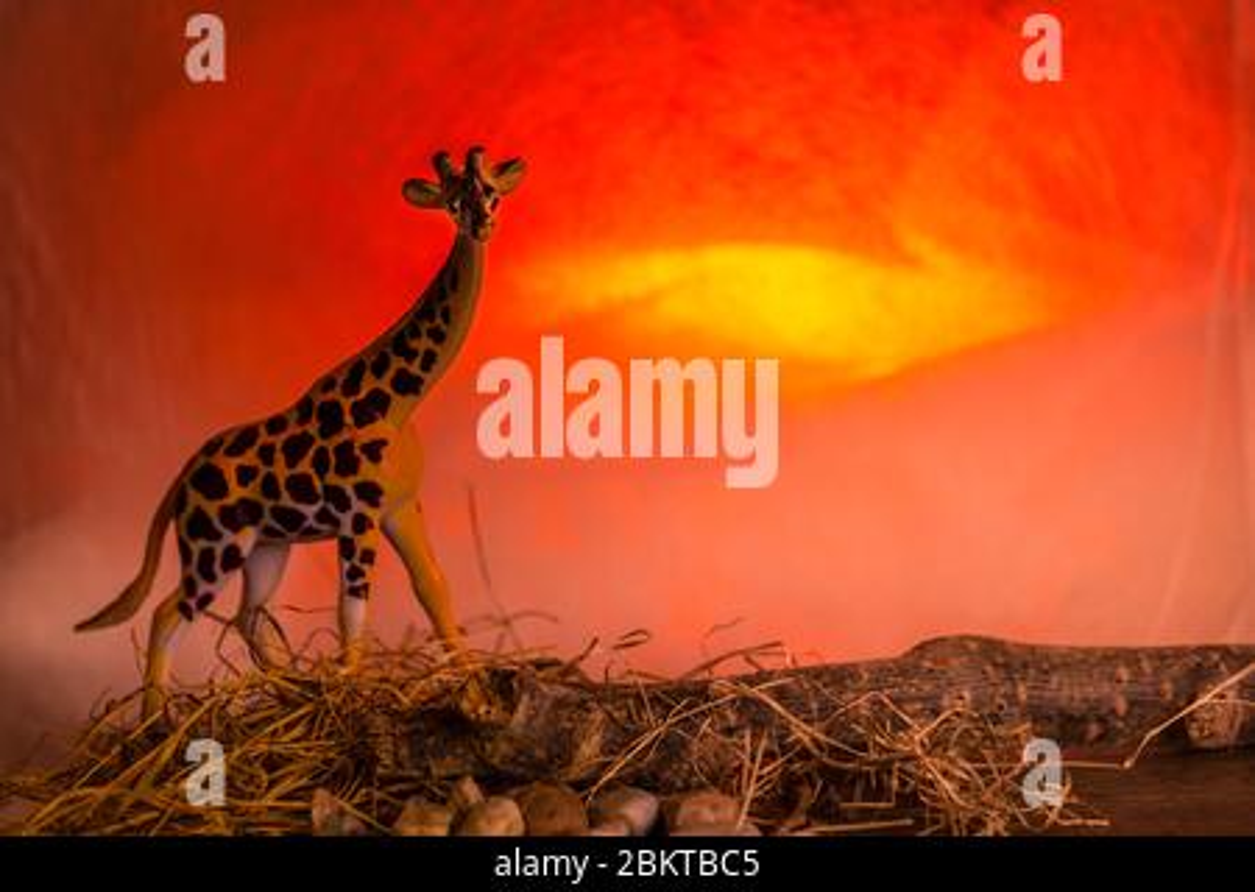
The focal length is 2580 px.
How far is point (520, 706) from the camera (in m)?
0.607
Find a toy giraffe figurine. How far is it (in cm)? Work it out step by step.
Pixel: (327, 461)
Edge pixels: (149, 712), (522, 165)
Apparent span = √((522 − 149)² + (712 − 165)²) = 662 px
Physical span ≈ 17.3 cm
Depth = focal length × physical span ÷ apparent span = 2580 × 17.3 ÷ 662 = 67.4 cm
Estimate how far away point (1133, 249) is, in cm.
74.1
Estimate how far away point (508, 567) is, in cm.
71.7
